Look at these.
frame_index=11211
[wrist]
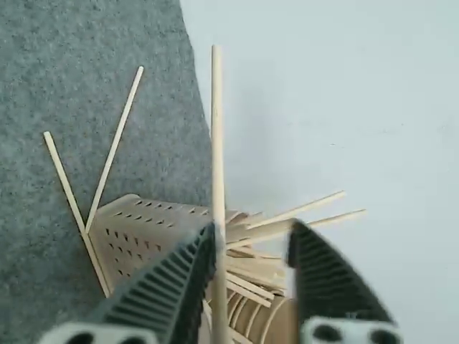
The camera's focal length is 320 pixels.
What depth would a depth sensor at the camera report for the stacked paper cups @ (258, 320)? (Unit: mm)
About 266 mm
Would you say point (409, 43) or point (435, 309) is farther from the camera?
Point (435, 309)
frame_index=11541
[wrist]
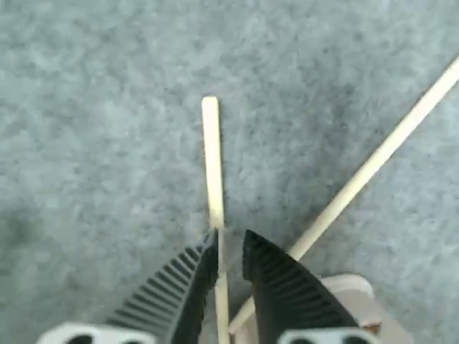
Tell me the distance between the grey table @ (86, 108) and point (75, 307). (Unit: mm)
About 88 mm
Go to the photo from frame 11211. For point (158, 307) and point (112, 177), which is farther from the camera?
Point (112, 177)
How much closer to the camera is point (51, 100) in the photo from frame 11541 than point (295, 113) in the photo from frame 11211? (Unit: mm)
301 mm
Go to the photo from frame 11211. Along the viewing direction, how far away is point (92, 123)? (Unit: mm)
About 337 mm
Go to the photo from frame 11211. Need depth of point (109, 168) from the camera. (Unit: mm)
About 352 mm
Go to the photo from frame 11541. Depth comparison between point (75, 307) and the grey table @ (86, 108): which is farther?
Point (75, 307)
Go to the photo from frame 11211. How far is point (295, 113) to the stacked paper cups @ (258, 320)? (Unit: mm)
About 249 mm
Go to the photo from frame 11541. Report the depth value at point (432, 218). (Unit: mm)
About 187 mm
